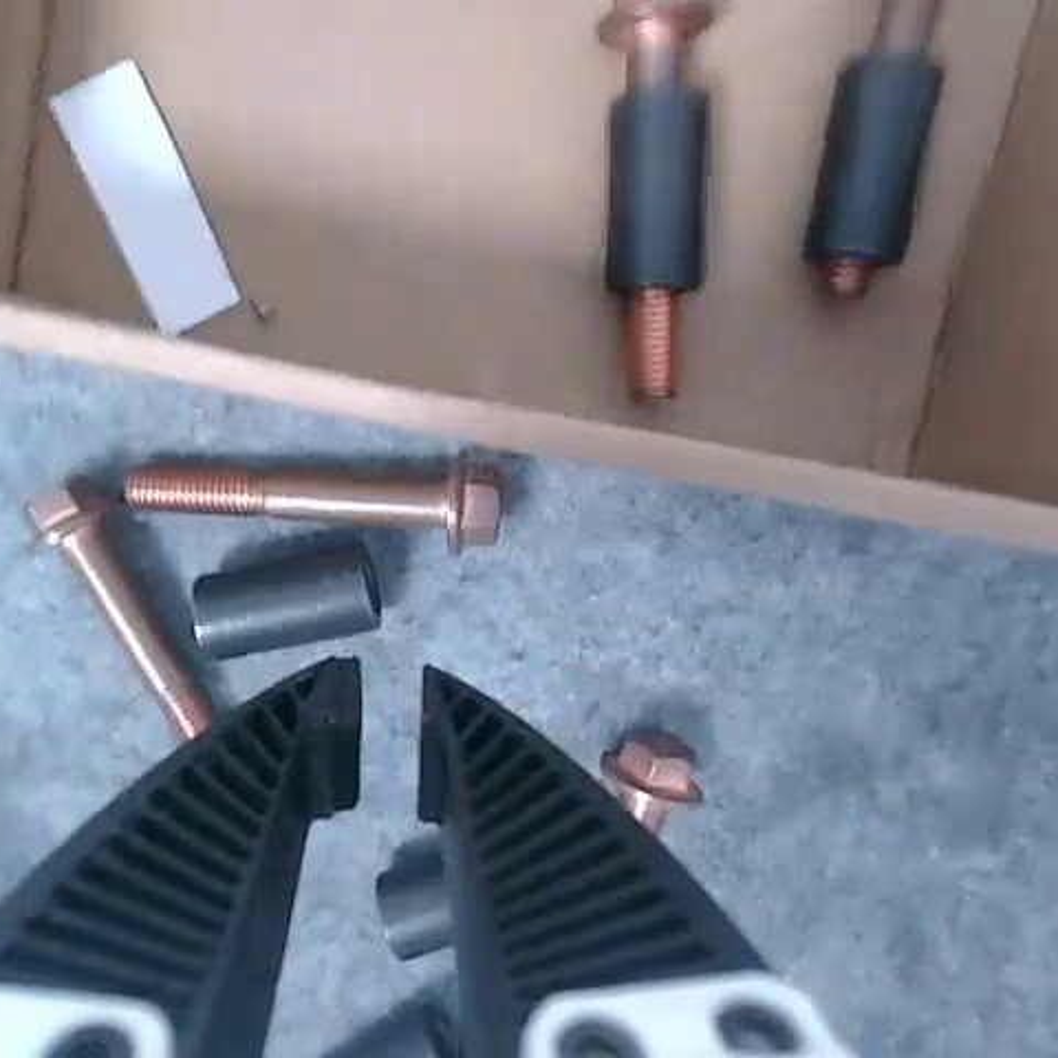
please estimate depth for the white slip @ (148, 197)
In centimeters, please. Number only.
19.4
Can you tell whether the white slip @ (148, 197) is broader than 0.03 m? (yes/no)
No.
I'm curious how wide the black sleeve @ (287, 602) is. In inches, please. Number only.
0.7
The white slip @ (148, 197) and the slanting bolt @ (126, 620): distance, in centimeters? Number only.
8.3
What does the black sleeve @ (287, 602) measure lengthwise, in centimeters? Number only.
3.6
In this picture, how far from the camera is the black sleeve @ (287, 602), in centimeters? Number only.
18.9
